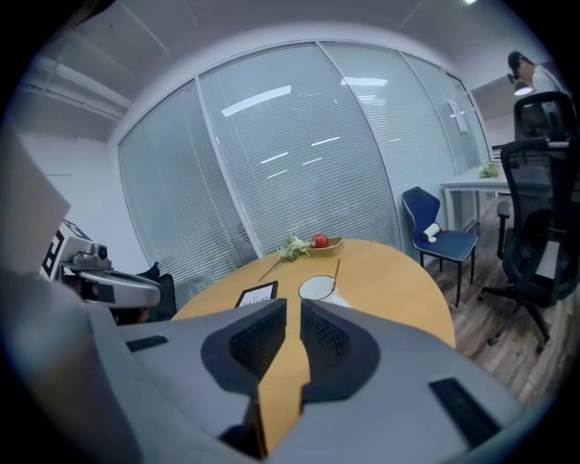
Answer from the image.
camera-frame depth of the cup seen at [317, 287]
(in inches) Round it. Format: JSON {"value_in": 11}
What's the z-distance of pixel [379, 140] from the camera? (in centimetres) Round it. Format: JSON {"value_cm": 80}
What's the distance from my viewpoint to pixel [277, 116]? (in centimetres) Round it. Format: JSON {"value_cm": 76}
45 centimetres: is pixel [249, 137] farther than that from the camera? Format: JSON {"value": true}
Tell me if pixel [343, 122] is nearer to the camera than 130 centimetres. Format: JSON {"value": true}
